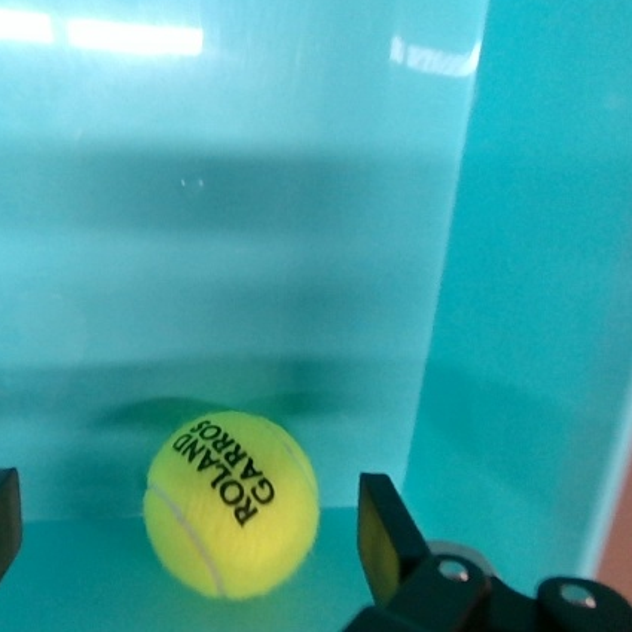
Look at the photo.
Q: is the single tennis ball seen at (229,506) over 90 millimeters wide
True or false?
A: false
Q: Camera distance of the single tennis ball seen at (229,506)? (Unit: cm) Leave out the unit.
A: 18.9
